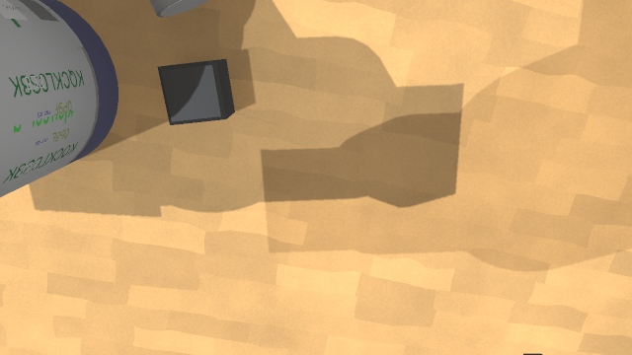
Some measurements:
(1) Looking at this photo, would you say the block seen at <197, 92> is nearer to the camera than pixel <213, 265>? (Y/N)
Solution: Y.
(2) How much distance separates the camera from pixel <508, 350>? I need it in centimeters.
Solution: The depth is 19 cm.
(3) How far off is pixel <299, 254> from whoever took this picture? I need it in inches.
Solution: Approximately 7 in.
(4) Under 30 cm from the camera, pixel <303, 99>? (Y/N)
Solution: Y.
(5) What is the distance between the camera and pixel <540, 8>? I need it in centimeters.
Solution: I'd say 14 cm.
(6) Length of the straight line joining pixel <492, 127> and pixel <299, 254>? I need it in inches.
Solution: Best guess: 3 in.
